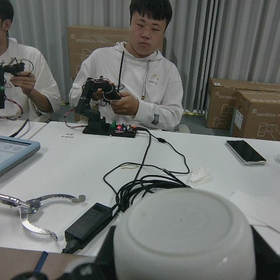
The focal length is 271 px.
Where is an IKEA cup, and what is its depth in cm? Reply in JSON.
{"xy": [183, 230], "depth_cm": 11.2}
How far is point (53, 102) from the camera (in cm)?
140.9
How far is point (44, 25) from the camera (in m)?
2.994
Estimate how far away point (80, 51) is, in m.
2.671
